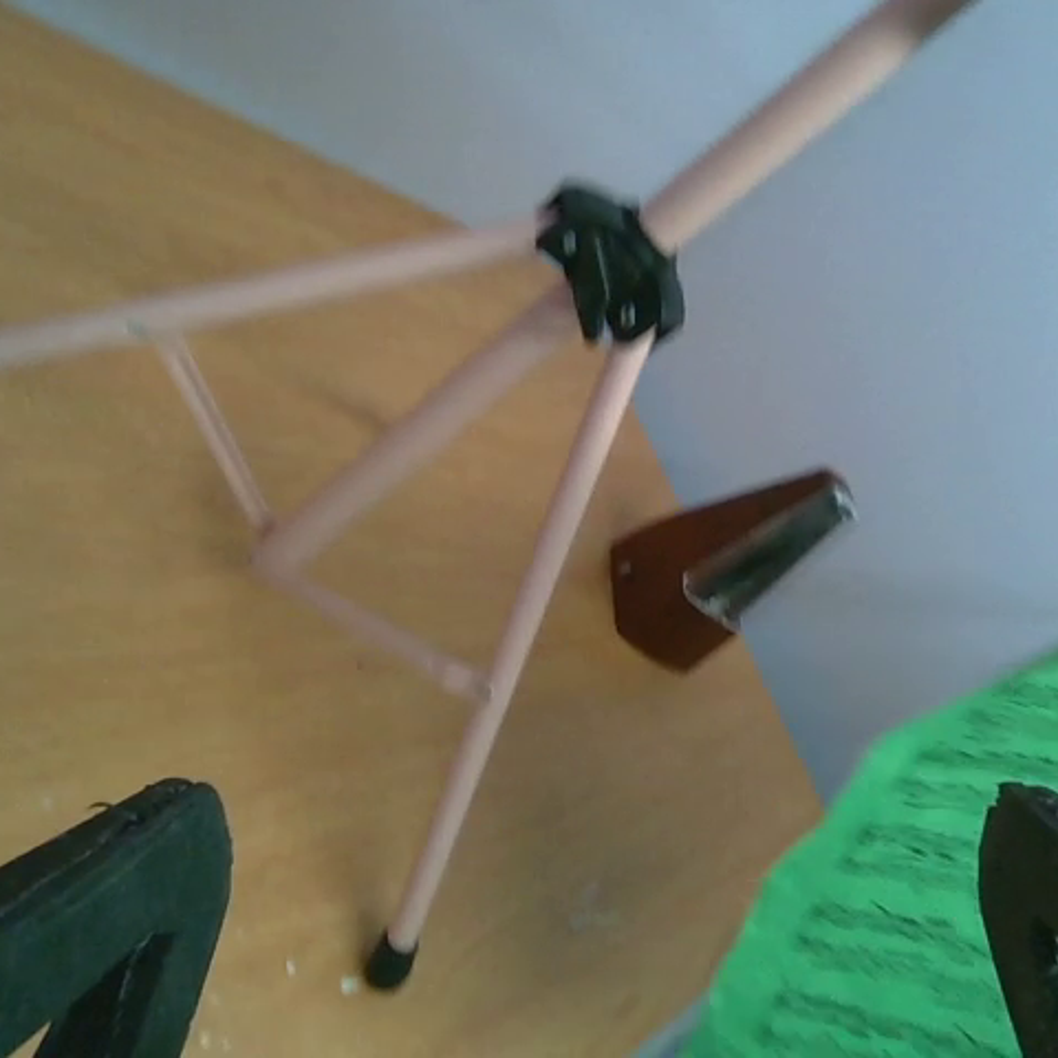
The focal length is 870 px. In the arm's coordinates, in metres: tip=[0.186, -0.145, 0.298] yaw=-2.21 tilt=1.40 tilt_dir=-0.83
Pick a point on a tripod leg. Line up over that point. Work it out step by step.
Tripod leg: at (391, 959)
Spot straight below the gripper: left of the image
Offset right in the image ≈ 0.159 m
Offset up in the image ≈ 0.107 m
Image right, in the arm's axes = (cos(yaw), sin(yaw)) = (cos(-2.21), sin(-2.21)) = (-0.597, -0.803)
Image up, in the arm's axes = (-sin(yaw), cos(yaw)) = (0.803, -0.597)
Move = offset right × image right + offset up × image up = 0.159 × (-0.597, -0.803) + 0.107 × (0.803, -0.597) = (-0.009, -0.192) m
Goal = tip + move = (0.186, -0.145) + (-0.009, -0.192) = (0.177, -0.337) m
Distance to move = √((-0.009)² + (-0.192)²) = 0.192 m
Lined up before moving (within 0.02 m)? 0.192 ≥ 0.02, so no
